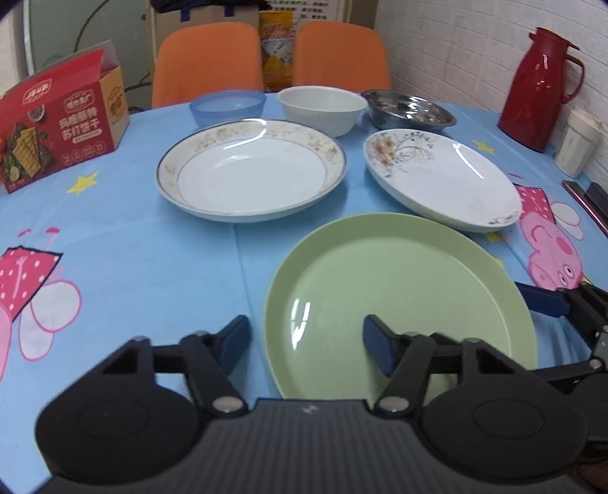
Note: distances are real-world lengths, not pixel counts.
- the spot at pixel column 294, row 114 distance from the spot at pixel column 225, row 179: 12.2 cm
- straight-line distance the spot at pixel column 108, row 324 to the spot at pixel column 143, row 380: 12.4 cm
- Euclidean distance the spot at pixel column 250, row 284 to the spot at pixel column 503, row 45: 89.3 cm
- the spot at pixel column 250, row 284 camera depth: 18.2 cm
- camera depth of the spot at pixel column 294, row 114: 30.4 cm
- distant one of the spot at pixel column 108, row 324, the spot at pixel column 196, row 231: The spot at pixel column 196, row 231
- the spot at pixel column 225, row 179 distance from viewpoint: 25.6 cm
